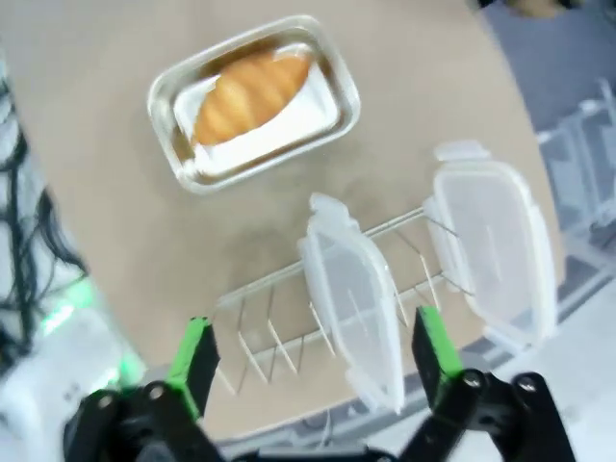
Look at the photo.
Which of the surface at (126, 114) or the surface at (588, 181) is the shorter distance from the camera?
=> the surface at (126, 114)
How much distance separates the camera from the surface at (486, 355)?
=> 59.9 inches
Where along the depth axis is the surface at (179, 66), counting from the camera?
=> 11.4 inches
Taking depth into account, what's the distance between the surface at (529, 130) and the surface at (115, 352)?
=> 29.3 inches
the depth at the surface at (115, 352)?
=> 21.5 inches
